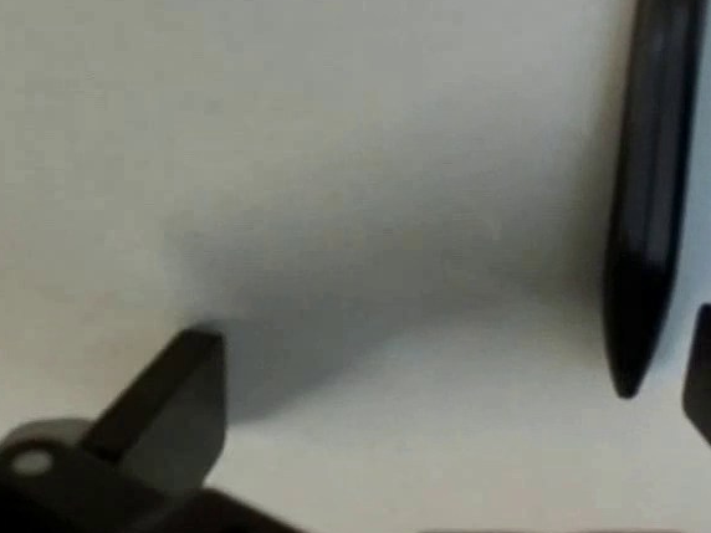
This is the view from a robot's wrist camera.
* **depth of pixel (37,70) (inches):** 4.9
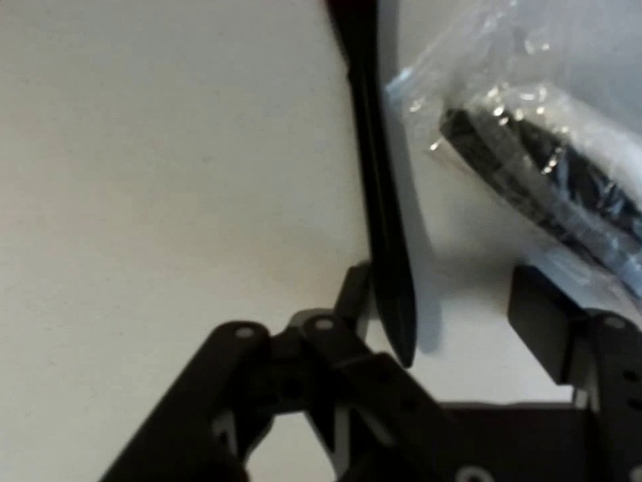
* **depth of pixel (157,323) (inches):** 7.0
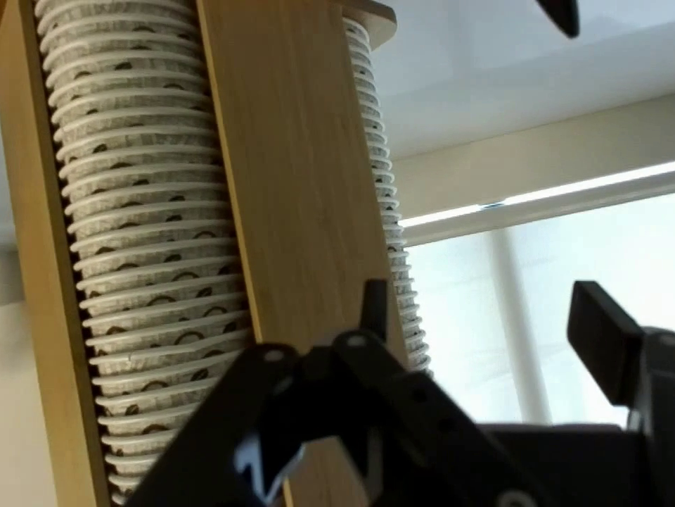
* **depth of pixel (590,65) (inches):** 25.1
